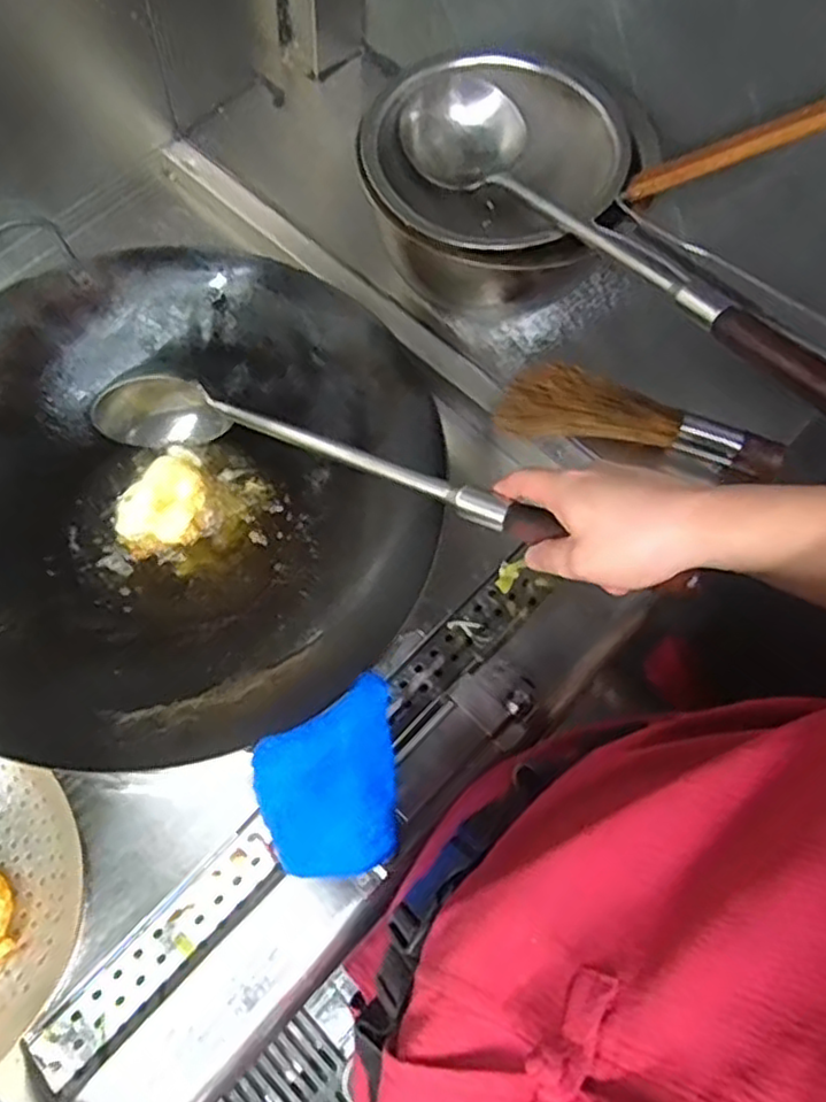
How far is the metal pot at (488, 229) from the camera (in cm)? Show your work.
Edge pixels: (354, 152), (659, 152)
Actual span ≈ 31.4 cm
Span in the image = 659 - 354 = 305 px
Focal length ≈ 780 px
Distance from the camera = focal length * actual span / span in the image = 780 * 31.4 / 305 = 80.3 cm
